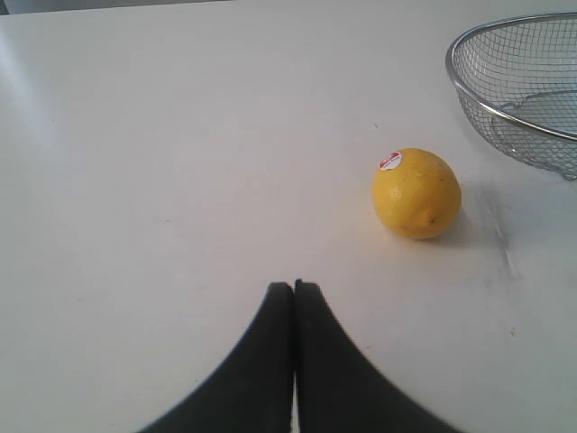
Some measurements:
Relative to the camera, the yellow lemon near [416, 192] sits at a depth of 26.6 cm.
The depth of pixel [142, 320] is 25.5 cm.
Along the camera's viewing axis, pixel [322, 93] is 44.9 cm out.
As for pixel [183, 275] and pixel [279, 99], the farther away is pixel [279, 99].
The additional distance from the camera to pixel [212, 186], beyond pixel [562, 149], is 4.9 cm.
